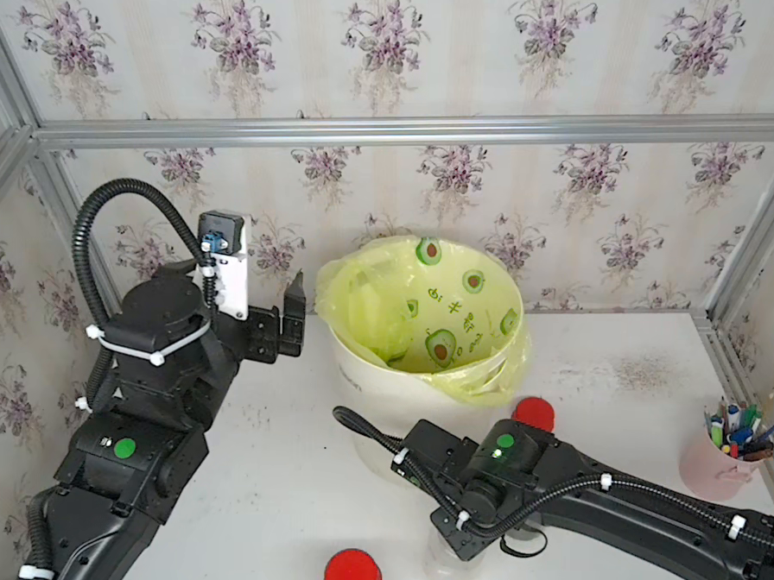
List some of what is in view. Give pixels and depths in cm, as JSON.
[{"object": "left red lid jar", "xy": [353, 579], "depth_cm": 77.2}, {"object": "green avocado print bag", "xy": [451, 315], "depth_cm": 95.7}]
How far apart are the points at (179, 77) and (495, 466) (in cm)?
76.1
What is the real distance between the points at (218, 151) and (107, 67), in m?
0.188
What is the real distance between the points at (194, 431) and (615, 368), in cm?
87.7
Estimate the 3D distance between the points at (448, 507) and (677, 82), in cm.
76.8
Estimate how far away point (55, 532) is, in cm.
42.5
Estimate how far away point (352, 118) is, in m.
0.972
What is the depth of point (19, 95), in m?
0.899
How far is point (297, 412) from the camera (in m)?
1.086
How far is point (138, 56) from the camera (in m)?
0.905
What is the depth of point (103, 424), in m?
0.465
